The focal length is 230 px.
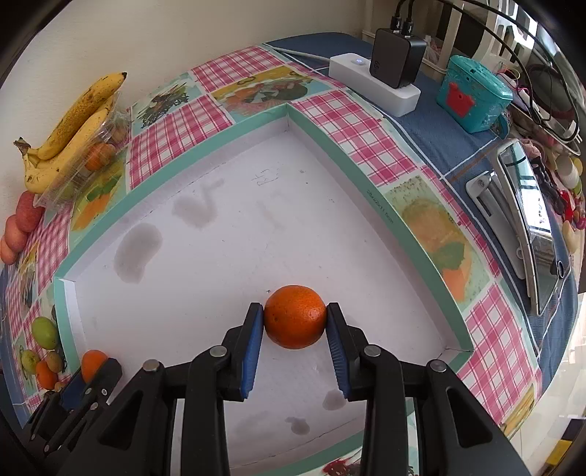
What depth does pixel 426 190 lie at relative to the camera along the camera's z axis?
0.530 ft

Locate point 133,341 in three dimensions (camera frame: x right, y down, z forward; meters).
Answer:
(-0.127, 0.071, 0.136)

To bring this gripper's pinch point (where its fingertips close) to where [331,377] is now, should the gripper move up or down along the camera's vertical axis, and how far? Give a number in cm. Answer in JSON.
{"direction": "down", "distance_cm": 4.3}

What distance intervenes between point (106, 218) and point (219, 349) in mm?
164

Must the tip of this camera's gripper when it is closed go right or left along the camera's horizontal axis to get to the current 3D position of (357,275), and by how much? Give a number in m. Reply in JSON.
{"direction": "right", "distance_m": 0.041}

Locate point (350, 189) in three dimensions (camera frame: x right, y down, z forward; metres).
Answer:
(0.041, -0.044, 0.152)

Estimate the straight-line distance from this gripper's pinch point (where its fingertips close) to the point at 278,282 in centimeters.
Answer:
2.4

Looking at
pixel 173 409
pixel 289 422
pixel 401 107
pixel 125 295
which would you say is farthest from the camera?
pixel 401 107

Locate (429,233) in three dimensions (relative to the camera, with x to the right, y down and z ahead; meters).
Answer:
(0.106, -0.014, 0.151)

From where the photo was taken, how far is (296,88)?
7.93 inches

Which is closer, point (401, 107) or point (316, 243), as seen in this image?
point (316, 243)

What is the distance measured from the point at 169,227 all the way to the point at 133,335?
0.09 meters

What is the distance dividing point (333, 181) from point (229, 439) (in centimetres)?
20.8

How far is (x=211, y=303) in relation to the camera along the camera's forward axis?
142 millimetres

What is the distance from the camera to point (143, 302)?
14.5cm

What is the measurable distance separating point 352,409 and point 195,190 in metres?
0.20

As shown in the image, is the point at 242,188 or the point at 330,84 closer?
the point at 242,188

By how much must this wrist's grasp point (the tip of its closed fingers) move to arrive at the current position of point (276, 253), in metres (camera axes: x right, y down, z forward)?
(-0.012, -0.035, 0.020)

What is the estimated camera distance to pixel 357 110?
7.27 inches

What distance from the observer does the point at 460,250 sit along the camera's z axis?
14.4 centimetres

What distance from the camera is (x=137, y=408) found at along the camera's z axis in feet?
0.15

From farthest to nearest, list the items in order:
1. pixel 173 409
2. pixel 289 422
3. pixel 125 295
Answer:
pixel 125 295
pixel 289 422
pixel 173 409

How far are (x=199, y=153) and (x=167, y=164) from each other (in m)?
0.03

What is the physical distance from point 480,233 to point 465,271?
0.144ft

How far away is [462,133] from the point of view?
18.0cm

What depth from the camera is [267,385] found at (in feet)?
0.41

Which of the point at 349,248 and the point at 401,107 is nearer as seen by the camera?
the point at 349,248
